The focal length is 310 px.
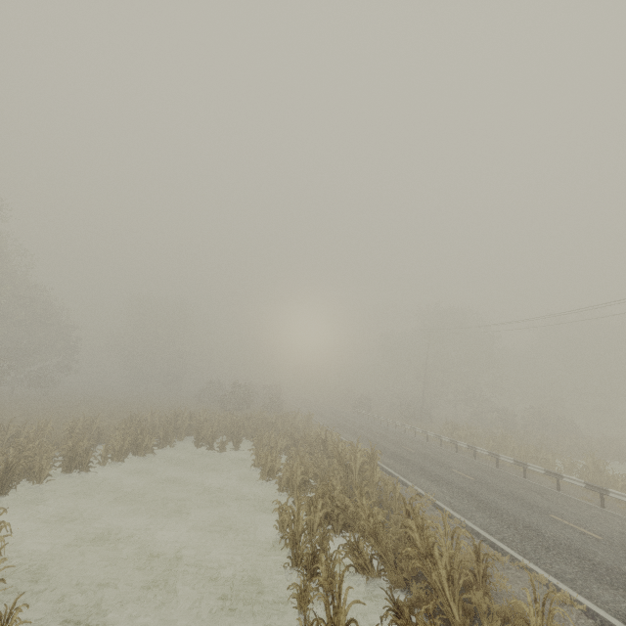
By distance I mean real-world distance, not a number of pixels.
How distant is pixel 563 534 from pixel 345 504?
7.15 meters

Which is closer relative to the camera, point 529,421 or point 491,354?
point 529,421

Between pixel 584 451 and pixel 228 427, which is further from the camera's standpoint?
pixel 584 451

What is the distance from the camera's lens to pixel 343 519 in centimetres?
1005

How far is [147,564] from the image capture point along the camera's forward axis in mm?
8766

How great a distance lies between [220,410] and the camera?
3500 centimetres

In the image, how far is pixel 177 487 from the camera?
14656 millimetres

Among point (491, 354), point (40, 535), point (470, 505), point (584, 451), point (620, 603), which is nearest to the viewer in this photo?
point (620, 603)

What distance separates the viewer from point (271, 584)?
8328 mm

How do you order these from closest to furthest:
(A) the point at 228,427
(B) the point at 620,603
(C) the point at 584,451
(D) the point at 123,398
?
(B) the point at 620,603
(A) the point at 228,427
(C) the point at 584,451
(D) the point at 123,398

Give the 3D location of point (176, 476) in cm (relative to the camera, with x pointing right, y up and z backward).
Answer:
(-701, -842, -1608)

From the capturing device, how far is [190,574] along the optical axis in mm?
8484

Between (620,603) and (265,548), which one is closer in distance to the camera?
(620,603)

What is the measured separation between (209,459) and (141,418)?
6.46 m

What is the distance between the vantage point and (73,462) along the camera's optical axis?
14.0m

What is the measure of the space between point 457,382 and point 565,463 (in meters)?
26.0

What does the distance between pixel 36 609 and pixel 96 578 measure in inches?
53.5

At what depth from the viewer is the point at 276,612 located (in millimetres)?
7340

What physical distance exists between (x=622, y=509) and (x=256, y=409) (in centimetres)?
3478

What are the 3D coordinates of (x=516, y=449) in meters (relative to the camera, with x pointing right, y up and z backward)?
(12.72, -8.51, -19.52)
